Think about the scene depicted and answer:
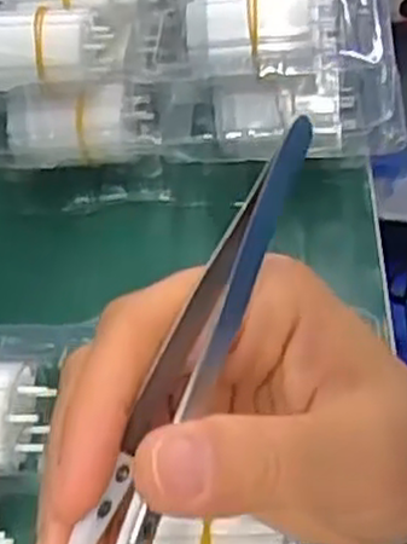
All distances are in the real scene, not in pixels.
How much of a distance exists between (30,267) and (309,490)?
9.85 inches

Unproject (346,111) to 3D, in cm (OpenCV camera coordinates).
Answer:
(6.1, -6.9, 36.5)

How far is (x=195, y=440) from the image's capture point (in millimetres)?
179

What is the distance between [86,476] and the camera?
18.7 centimetres

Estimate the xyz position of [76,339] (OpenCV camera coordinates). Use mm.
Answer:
(-47, 24, 335)

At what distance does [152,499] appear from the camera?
0.175 metres

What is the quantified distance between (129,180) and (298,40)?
0.342ft

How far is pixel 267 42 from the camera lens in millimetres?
359

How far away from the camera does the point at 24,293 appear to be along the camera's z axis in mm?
419

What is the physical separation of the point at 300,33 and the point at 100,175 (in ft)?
0.379

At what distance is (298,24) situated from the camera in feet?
1.194

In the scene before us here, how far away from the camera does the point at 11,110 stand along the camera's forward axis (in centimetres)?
39.4

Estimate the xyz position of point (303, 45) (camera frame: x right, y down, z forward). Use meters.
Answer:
(0.043, -0.097, 0.364)

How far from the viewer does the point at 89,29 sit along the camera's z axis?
1.242 ft

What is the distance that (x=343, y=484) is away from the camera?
195 mm
